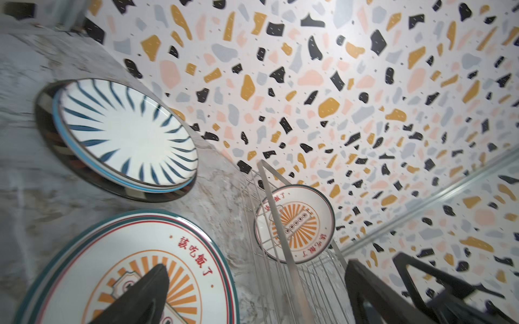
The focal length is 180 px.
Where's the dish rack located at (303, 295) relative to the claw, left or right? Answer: From what I can see, right.
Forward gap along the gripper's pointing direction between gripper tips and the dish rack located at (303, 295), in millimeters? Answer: Around 85 mm to go.
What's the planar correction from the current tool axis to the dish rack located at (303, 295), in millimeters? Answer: The gripper should go 65 mm to the right and 159 mm down.
